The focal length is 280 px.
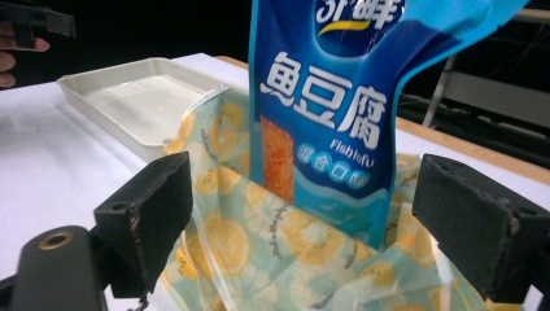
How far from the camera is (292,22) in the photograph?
0.219 meters

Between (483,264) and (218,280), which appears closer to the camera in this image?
(483,264)

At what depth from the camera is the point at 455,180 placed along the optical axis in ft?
0.244

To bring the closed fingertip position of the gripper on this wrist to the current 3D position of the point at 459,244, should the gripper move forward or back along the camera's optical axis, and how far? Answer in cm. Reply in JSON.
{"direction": "back", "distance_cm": 3.8}

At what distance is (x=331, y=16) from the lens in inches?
7.67

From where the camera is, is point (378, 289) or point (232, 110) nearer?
point (378, 289)

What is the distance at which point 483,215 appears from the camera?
6.7 cm

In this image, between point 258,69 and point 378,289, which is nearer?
point 378,289

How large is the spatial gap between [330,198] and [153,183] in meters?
0.157

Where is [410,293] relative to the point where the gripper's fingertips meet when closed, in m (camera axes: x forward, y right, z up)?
(0.041, 0.066, -0.067)

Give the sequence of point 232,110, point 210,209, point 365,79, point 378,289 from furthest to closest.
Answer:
1. point 232,110
2. point 210,209
3. point 365,79
4. point 378,289

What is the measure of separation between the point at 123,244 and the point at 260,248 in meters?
0.156

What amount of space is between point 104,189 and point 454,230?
13.44 inches

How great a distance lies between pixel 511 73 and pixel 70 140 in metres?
1.881

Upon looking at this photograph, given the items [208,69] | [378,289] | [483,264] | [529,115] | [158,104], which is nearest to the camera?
[483,264]

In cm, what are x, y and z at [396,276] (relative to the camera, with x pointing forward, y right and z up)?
(15.4, 6.8, -6.6)

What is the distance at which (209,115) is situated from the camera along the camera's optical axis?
24.4 cm

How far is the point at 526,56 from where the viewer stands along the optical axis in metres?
1.382

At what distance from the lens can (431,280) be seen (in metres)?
0.162

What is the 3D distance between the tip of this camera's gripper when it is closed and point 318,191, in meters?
0.108

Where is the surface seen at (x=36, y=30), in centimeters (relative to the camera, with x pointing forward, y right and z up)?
(36.2, -30.7, 16.3)

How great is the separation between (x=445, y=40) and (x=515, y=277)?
13.0 centimetres

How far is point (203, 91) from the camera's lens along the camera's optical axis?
1.785ft

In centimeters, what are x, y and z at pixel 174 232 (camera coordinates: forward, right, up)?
(8.6, -3.0, -2.3)

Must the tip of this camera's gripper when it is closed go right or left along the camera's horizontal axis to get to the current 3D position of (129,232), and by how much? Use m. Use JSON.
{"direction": "left", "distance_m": 0.043}

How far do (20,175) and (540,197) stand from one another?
61.2cm

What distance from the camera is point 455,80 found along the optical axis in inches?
59.76
